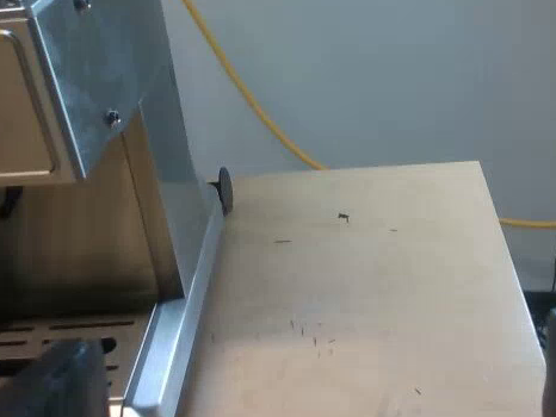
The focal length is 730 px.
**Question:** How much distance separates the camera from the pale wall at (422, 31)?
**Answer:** The depth of the pale wall at (422, 31) is 45 inches.

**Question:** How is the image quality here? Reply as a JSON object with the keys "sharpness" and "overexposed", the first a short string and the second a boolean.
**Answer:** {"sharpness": "slightly soft", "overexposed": false}

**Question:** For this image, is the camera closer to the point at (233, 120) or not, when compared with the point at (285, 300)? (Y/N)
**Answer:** N

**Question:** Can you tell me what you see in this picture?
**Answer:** A metal machine stands on the left beside a pale wooden surface scattered with small dark bits, with a yellow cable running in front of a plain wall behind.

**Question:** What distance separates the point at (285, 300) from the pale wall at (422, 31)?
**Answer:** In the real scene, the point at (285, 300) and the pale wall at (422, 31) are separated by 25 inches, point to point.

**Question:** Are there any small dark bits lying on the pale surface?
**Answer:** Yes, several small dark bits are scattered on it.

